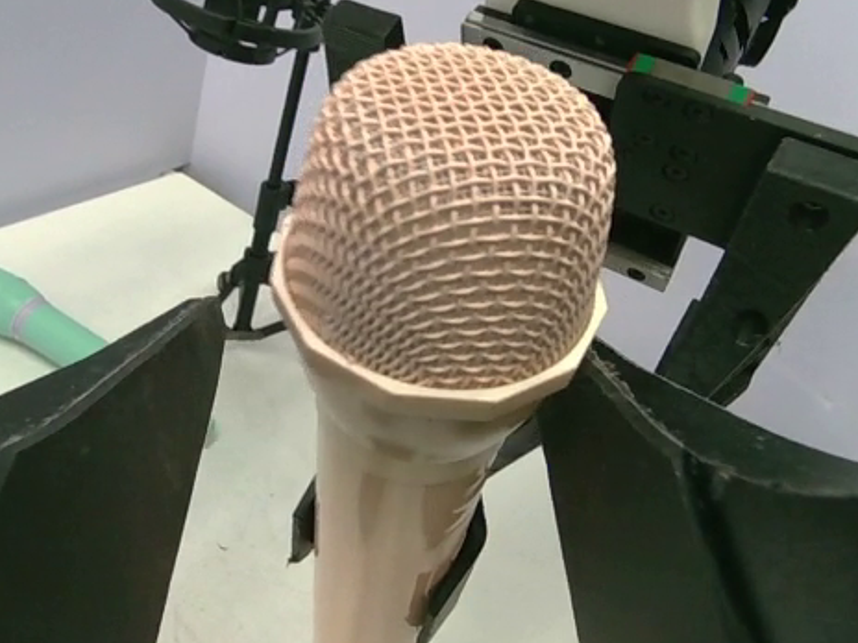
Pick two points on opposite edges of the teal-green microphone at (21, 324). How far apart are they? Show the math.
True size ≈ 4.2 cm
Edges: (9, 341), (43, 295)
Size in the image = sqrt((43 - 9)^2 + (341 - 295)^2) = 57 px
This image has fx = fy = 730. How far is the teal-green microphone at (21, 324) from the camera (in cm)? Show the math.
Depth = focal length * true size / size in the image = 730 * 4.2 / 57 = 53.8 cm
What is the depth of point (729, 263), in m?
0.17
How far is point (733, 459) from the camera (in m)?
0.07
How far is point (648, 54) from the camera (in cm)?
17.9
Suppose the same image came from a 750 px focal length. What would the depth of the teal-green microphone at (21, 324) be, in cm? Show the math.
Depth = focal length * true size / size in the image = 750 * 4.2 / 57 = 55.3 cm
